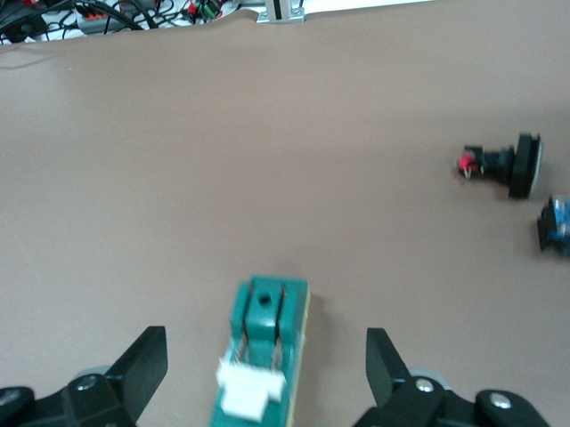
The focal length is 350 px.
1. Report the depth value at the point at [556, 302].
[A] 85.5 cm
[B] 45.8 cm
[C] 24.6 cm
C
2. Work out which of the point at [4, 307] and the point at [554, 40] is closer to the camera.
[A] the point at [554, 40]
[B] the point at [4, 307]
B
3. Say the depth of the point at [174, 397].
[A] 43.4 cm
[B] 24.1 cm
B
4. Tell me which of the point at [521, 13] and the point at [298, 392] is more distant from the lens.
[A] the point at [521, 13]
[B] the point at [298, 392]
A
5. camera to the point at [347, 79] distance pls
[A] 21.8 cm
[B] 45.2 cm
B
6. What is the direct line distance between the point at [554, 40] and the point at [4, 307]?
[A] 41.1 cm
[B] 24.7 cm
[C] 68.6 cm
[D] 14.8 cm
C
